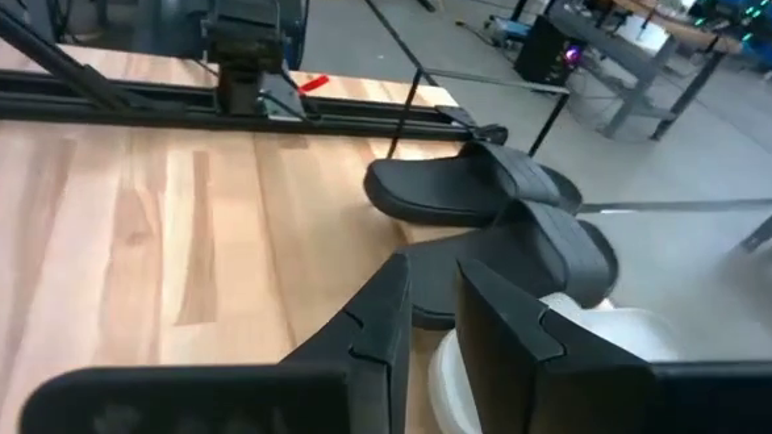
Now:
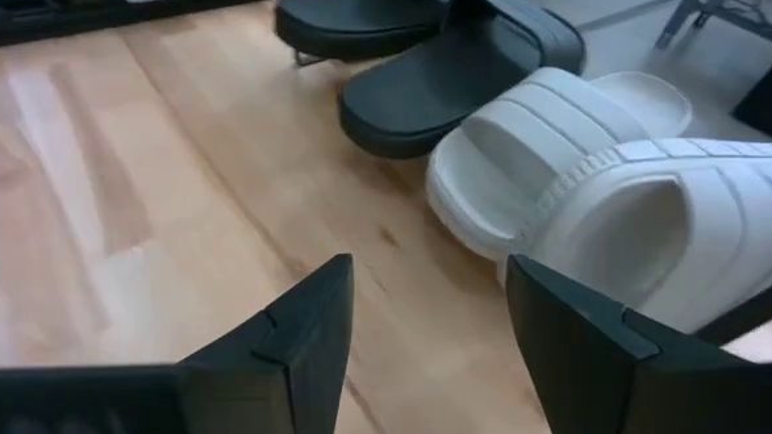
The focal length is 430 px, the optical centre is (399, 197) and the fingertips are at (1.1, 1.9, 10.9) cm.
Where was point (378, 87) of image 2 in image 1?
[422, 260]
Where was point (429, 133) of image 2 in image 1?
[448, 316]
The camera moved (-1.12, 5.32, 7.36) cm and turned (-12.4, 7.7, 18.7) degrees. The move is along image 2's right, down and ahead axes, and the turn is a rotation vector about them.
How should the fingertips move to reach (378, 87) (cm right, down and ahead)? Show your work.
In image 1: (422, 260)
Lens distortion: small
Corrected for the turn = (422, 260) rotated by (12.4, -7.7, -18.7) degrees = (369, 167)
Shift in y = 167 − 87 = 80 px
Pixels from centre = 167 − 197 = -30 px
Depth = (focal length × move down − pixels from centre × move ahead) ÷ shift = (430 × 5.32 − (-30) × 7.36) ÷ 80 = (2287.6 − (-220.8)) ÷ 80 = 2508.4 ÷ 80 = 31.4 cm
Right of the camera = (x − centre x) × depth ÷ focal length = (378 − 399) × 31.4 ÷ 430 = -1.5 cm
Down from the camera = (y − centre y) × depth ÷ focal length = (87 − 197) × 31.4 ÷ 430 = -8.0 cm
Offset = (right, down, depth) − fingertips = (-1.5, -8.0, 31.4) − (1.1, 1.9, 10.9) = (-2.6, -9.9, 20.5) cm
Between the fingers? no
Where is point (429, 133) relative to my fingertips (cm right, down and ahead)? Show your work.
In image 1: (448, 316)
Lens distortion: small
Corrected for the turn = (448, 316) rotated by (12.4, -7.7, -18.7) degrees = (409, 209)
Shift in y = 209 − 133 = 76 px
Pixels from centre = 209 − 197 = 12 px
Depth = (focal length × move down − pixels from centre × move ahead) ÷ shift = (430 × 5.32 − 12 × 7.36) ÷ 76 = (2287.6 − 88.32) ÷ 76 = 2199.28 ÷ 76 = 28.9 cm
Right of the camera = (x − centre x) × depth ÷ focal length = (429 − 399) × 28.9 ÷ 430 = 2.0 cm
Down from the camera = (y − centre y) × depth ÷ focal length = (133 − 197) × 28.9 ÷ 430 = -4.3 cm
Offset = (right, down, depth) − fingertips = (2.0, -4.3, 28.9) − (1.1, 1.9, 10.9) = (0.9, -6.2, 18.0) cm
Between the fingers? no
